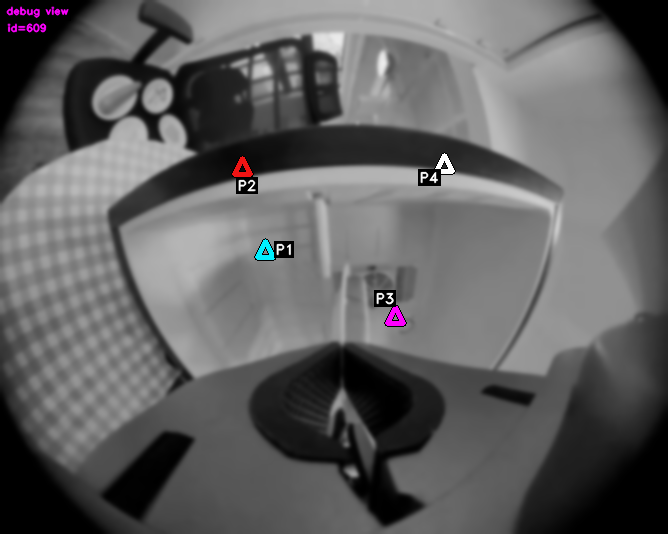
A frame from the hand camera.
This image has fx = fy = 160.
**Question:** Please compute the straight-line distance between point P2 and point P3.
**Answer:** 389 millimeters.

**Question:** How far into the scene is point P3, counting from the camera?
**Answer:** 361 millimeters.

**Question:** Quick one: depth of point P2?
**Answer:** 64 millimeters.

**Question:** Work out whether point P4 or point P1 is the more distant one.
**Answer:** Point P1.

